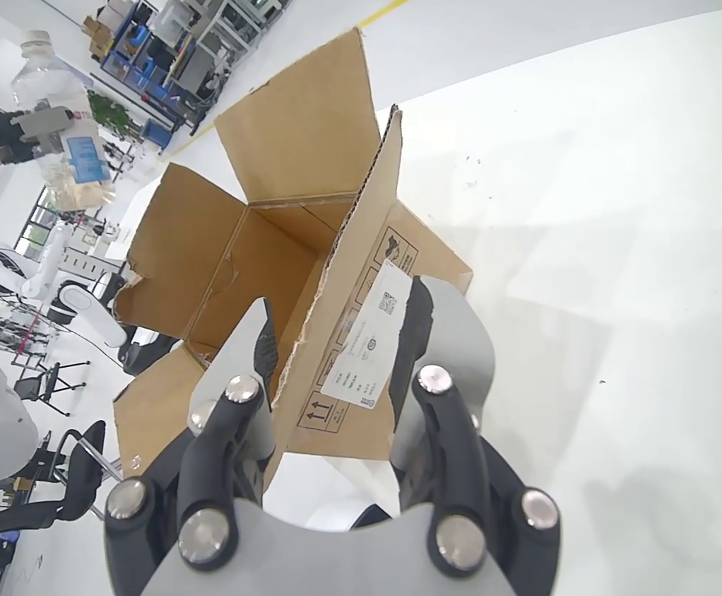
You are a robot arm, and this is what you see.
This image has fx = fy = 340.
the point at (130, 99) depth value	5.3m.
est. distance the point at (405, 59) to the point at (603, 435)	2.1m.
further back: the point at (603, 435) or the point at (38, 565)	The point at (38, 565).
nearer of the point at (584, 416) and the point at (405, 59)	The point at (584, 416).
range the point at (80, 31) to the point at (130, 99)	1.1m.
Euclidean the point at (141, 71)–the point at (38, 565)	6.6m.
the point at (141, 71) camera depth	5.0m.
